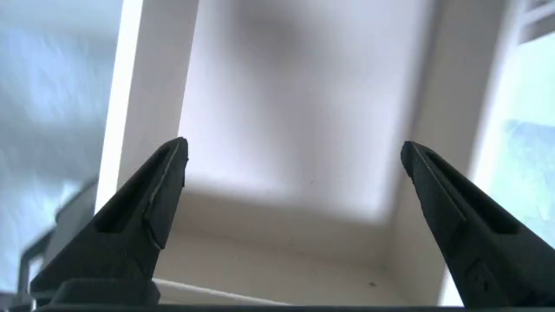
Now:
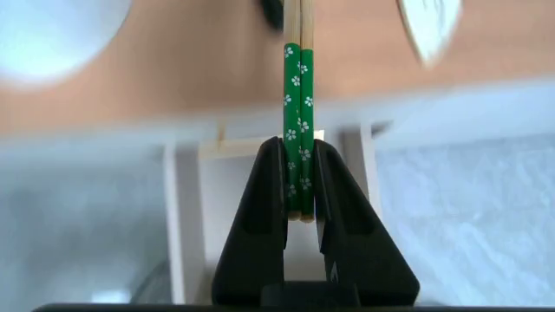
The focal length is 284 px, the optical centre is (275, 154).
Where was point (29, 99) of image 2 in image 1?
out of view
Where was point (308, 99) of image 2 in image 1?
out of view
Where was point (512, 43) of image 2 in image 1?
out of view
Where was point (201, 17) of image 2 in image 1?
out of view
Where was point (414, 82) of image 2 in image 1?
out of view
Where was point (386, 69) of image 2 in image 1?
out of view
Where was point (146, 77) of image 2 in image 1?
out of view
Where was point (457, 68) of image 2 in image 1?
out of view
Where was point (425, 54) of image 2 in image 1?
out of view
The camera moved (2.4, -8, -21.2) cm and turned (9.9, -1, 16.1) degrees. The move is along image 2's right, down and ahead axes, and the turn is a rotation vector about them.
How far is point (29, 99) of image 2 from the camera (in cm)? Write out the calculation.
Match in image 1: out of view, so can't triangulate
Depth ≈ 22.4 cm
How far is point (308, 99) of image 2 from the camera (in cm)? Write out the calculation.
Match in image 1: out of view, so can't triangulate
Depth ≈ 12.3 cm
